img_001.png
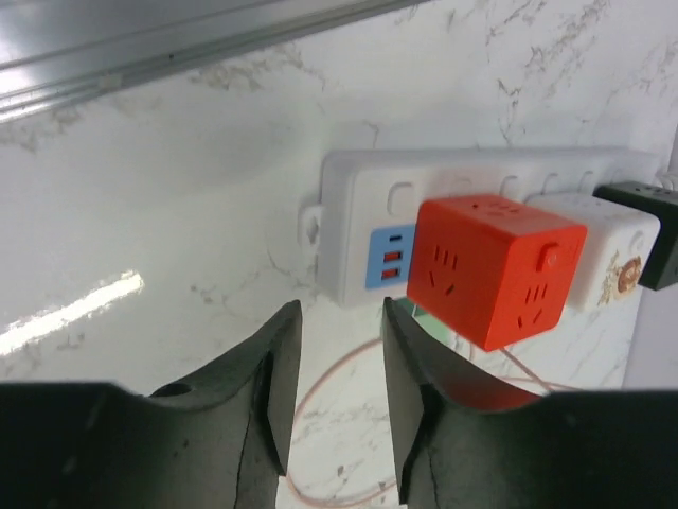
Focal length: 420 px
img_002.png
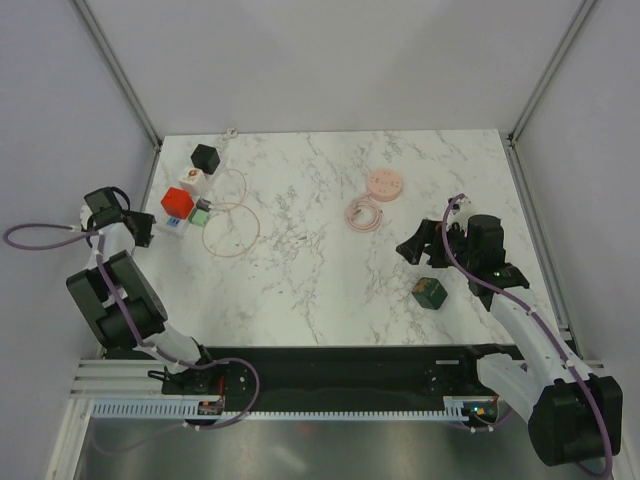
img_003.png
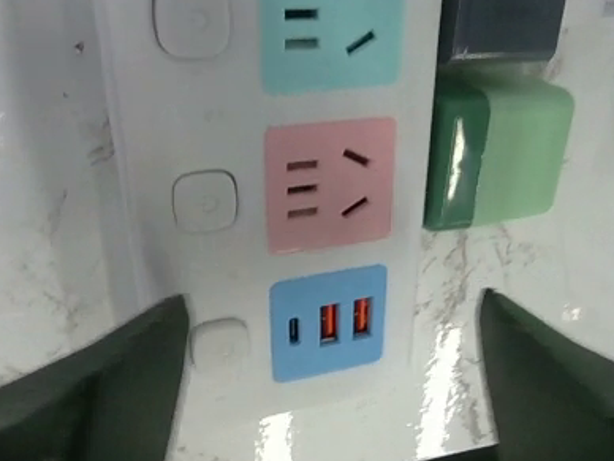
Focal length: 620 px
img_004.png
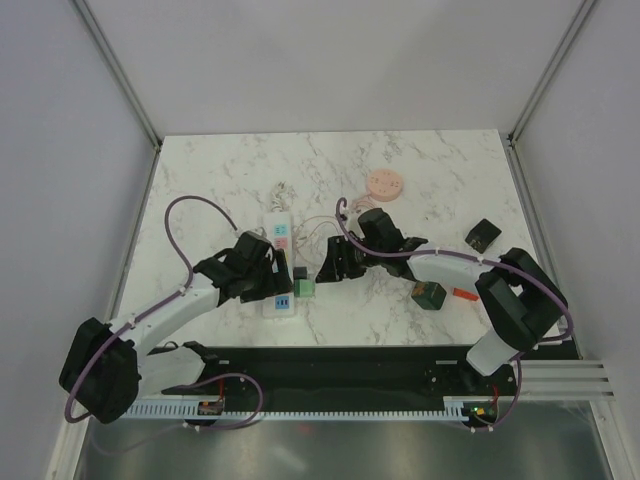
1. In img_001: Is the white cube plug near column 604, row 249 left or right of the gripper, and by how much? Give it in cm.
Right by 14.0 centimeters.
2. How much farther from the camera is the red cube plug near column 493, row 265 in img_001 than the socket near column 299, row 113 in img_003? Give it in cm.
3.5 centimeters.
